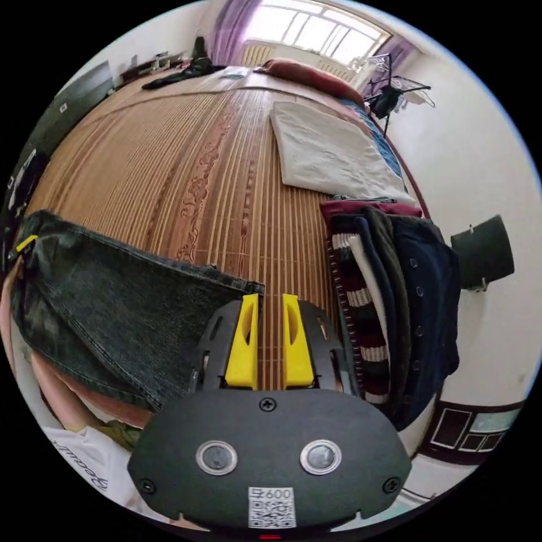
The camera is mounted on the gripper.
Quick one: depth of the point at (226, 229) in centimetres?
Answer: Somewhere near 26.3 cm.
Please verify whether the lens is less than 40 cm from the point at (365, 317).
Answer: Yes.
the depth at the point at (266, 232) in centimetres?
Answer: The camera is 28.0 cm from the point at (266, 232).
What's the z-distance of the point at (300, 264) from the camera in centimetres?
Answer: Its depth is about 28.3 cm.
Would the point at (327, 174) be more than 73 cm from the camera in this shot?
Answer: No.
From this vantage point, how far off is the point at (274, 210) in centimetres?
Answer: Close to 29.1 cm.
